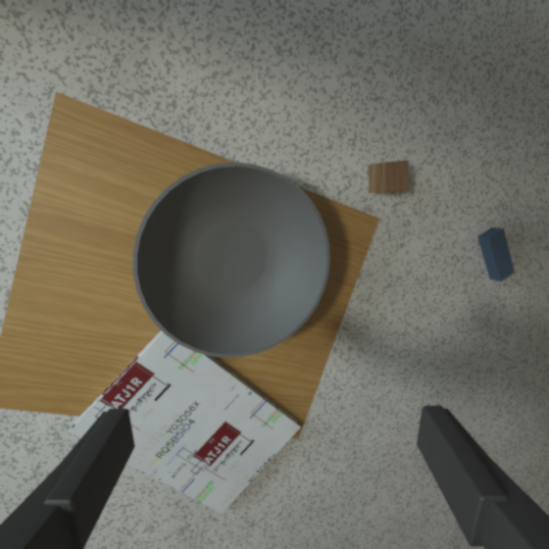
(1) Is the block seen at (388, 176) nearer to the point the photo was taken from than the point at (278, 472)? Yes or no?
Solution: Yes
(2) Is the point at (316, 529) nearer to the point the photo was taken from than the bowl seen at (230, 260)? Yes or no?
Solution: No
(3) Is the point at (208, 547) nearer to the point the photo was taken from than the book seen at (193, 422)? Yes or no?
Solution: No
(4) Is the point at (217, 530) nearer to the point the photo was taken from than the point at (185, 40)? Yes or no?
Solution: No
(5) Is the point at (516, 90) nearer to the point the photo was taken from than the point at (285, 48)? Yes or no?
Solution: No
(6) Measure how far the bowl seen at (230, 260) and the block seen at (388, 176) are from each other. (in centimetres)
Solution: About 16.5 cm
